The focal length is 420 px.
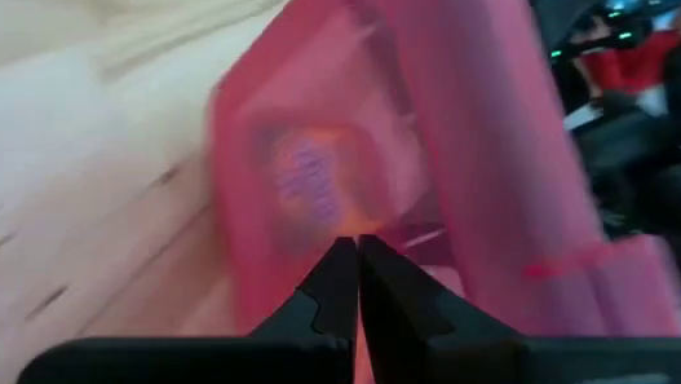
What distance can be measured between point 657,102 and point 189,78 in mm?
293

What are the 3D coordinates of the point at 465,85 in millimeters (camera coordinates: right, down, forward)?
(32, -27, 108)

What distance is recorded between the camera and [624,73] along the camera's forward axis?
169.3cm

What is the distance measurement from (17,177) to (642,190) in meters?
0.34

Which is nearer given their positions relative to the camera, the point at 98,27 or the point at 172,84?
the point at 98,27

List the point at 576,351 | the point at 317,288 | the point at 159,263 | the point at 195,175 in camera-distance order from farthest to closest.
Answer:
the point at 195,175 > the point at 159,263 > the point at 317,288 > the point at 576,351

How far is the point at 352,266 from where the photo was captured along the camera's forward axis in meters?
0.09

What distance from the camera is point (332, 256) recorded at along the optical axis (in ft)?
0.30

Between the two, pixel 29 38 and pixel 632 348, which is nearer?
pixel 632 348

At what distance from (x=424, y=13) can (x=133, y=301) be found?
0.512 ft

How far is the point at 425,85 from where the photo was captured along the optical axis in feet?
0.38

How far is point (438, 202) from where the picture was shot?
119 mm

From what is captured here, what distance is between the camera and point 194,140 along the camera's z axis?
220 millimetres

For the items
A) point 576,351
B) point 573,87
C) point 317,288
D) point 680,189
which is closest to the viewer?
point 576,351

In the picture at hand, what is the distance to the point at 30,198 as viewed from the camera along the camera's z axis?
149mm

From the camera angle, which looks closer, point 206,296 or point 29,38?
point 29,38

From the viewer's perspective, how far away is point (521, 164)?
10.5 centimetres

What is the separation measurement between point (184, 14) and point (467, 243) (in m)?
0.21

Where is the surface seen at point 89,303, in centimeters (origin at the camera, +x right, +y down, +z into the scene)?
(-9.7, 4.3, 15.7)

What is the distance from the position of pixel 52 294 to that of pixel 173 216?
6.2 cm

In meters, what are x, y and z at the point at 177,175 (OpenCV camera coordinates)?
(-0.082, -0.009, 0.206)

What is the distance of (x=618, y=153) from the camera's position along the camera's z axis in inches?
10.43

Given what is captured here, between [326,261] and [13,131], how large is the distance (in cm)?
14.1
